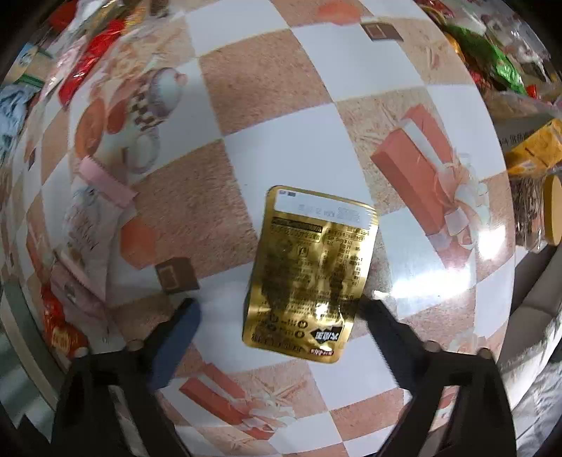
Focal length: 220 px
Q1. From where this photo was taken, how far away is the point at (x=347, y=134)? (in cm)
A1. 13.7 centimeters

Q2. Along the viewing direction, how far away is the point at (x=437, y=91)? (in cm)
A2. 12.7 centimeters

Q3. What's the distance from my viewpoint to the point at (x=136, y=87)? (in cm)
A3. 12.2 centimeters

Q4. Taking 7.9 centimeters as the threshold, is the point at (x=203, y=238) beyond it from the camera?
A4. yes

